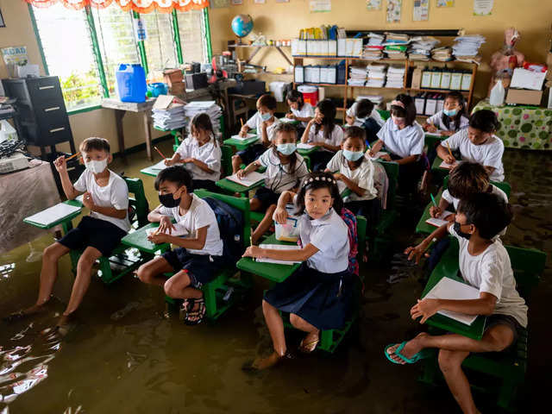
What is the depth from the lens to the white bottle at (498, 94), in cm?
553.9
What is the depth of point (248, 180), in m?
3.296
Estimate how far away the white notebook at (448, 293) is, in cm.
186.0
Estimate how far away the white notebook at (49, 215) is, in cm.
284.2
